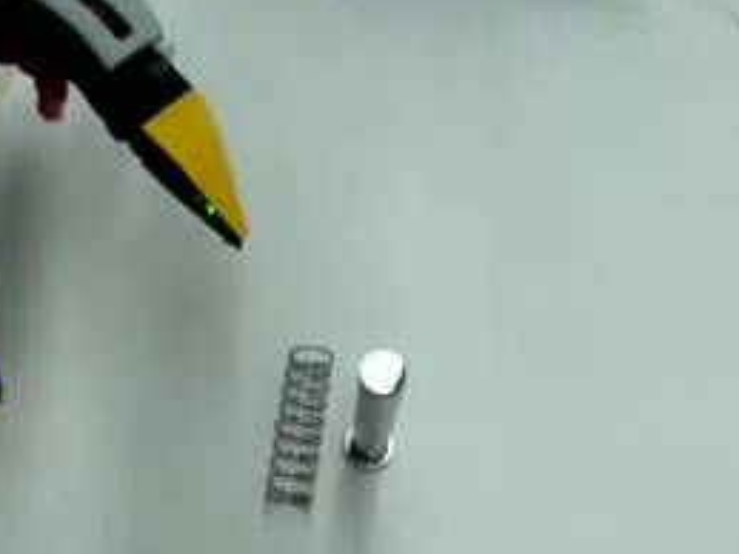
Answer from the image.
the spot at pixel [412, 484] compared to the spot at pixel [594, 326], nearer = spot at pixel [412, 484]
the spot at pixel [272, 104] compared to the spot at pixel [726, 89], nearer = spot at pixel [272, 104]
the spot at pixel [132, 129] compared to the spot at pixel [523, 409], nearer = spot at pixel [132, 129]
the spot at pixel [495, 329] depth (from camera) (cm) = 22.1
